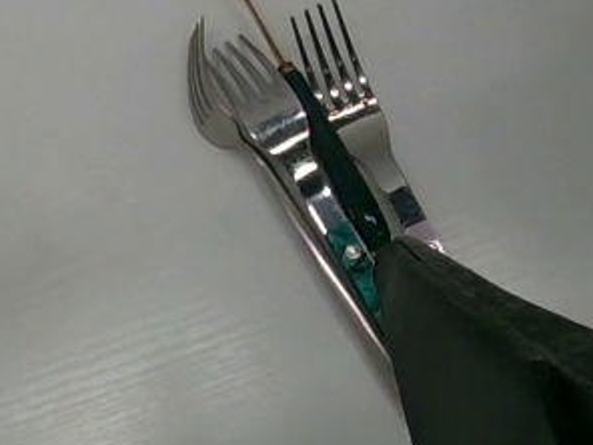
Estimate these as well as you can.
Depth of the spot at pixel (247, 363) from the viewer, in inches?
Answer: The estimated depth of the spot at pixel (247, 363) from the camera is 12.4in.
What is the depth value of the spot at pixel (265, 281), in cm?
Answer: The range from the camera to the spot at pixel (265, 281) is 32.1cm.
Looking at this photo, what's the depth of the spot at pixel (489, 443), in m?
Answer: From the viewpoint of this photo, the spot at pixel (489, 443) is 0.103m away.
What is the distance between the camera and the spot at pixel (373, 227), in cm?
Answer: In this image, the depth of the spot at pixel (373, 227) is roughly 31.9cm.
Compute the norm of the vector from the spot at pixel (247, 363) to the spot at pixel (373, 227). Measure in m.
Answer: Straight-line distance, the spot at pixel (247, 363) to the spot at pixel (373, 227): 0.073m.
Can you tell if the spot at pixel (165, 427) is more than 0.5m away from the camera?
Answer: no
